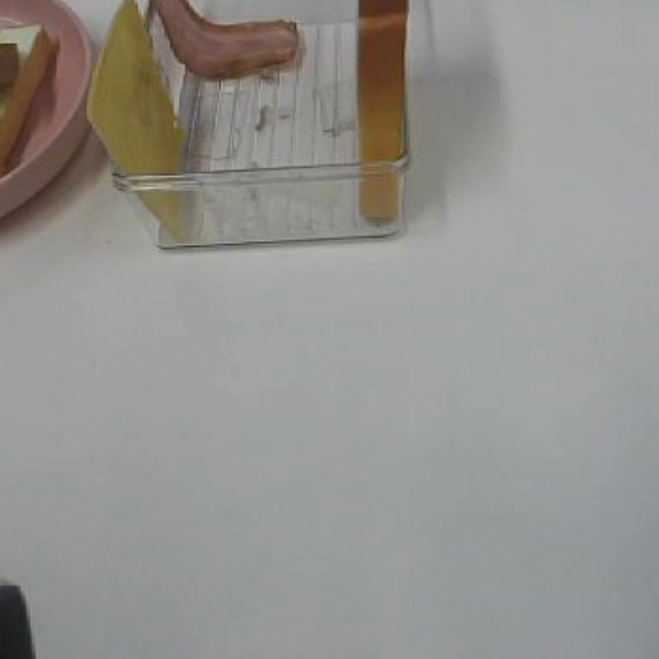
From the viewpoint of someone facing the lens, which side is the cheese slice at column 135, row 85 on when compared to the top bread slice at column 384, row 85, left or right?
right

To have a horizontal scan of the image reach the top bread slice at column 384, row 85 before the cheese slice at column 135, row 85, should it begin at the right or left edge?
right

